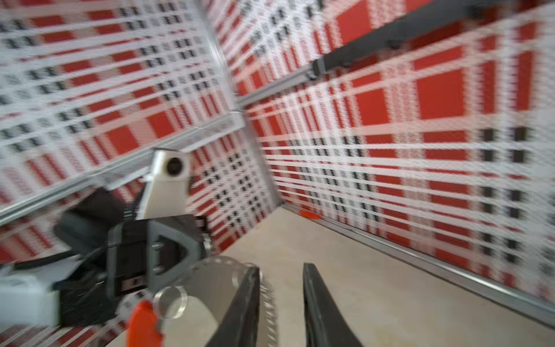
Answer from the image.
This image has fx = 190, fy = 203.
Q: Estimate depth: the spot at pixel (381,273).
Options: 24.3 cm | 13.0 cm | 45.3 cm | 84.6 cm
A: 45.3 cm
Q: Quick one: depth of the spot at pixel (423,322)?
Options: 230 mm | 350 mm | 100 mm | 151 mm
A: 350 mm
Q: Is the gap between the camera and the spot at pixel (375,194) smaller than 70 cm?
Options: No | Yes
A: Yes
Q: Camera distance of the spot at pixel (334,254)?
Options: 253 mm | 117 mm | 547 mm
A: 547 mm
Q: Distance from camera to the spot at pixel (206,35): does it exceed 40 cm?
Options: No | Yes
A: Yes
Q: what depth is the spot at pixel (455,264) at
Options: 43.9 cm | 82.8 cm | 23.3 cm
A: 43.9 cm
